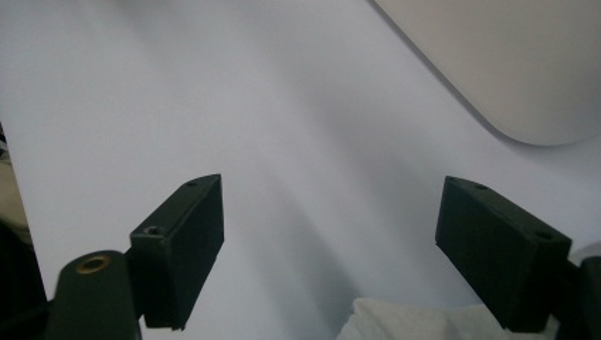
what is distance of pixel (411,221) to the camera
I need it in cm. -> 16.1 cm.
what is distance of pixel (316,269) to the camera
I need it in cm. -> 15.7 cm.
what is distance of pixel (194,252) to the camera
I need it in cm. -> 7.8 cm.
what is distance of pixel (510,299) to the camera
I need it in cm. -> 6.8 cm.
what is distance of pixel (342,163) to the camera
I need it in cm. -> 18.1 cm.
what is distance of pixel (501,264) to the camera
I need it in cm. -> 7.1 cm.
